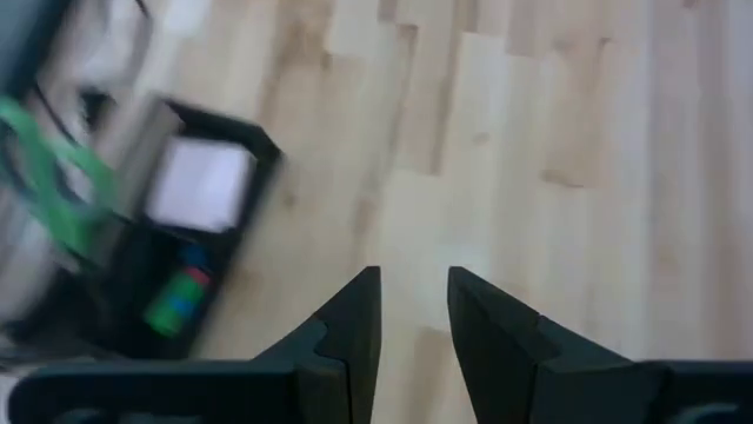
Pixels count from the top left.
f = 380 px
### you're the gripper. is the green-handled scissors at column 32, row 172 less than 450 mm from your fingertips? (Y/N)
Y

